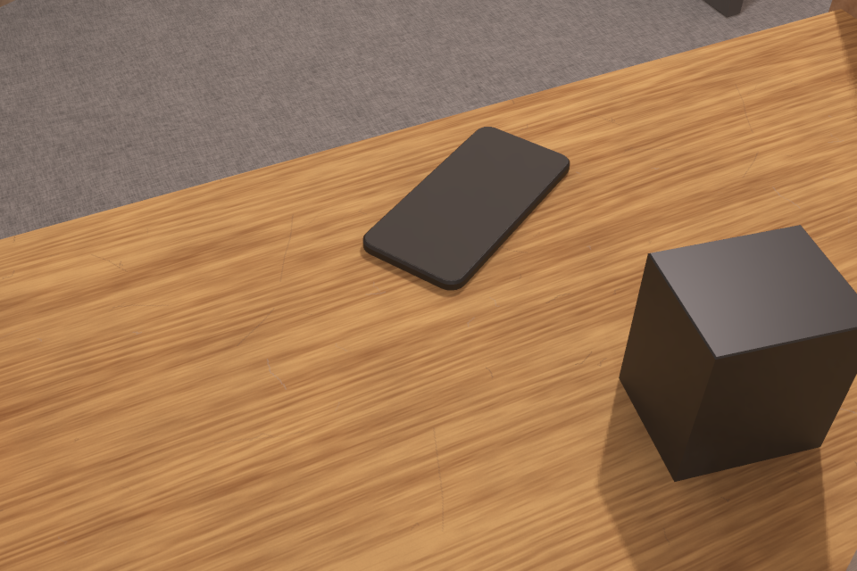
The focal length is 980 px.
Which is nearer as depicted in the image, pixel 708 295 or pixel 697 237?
pixel 708 295

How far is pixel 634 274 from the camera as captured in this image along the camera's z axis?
61.5 centimetres

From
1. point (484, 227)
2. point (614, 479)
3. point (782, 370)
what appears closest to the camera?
point (782, 370)

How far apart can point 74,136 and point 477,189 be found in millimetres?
1243

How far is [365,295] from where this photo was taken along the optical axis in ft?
1.962

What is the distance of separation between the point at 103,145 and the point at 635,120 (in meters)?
1.195

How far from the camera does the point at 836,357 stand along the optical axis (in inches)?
18.26

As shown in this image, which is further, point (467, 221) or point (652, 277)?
point (467, 221)

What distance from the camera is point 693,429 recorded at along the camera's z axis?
1.555ft

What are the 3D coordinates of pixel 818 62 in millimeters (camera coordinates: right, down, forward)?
(314, -180, 792)

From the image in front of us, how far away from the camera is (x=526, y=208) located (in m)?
0.646

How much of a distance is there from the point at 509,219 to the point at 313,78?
1279 millimetres

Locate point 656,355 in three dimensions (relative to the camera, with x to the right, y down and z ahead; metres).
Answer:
(0.115, 0.035, 0.498)

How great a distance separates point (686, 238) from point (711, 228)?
0.021 meters

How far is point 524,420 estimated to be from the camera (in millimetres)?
533

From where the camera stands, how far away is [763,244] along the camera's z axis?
0.491 meters

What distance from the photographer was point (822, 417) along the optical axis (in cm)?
50.1
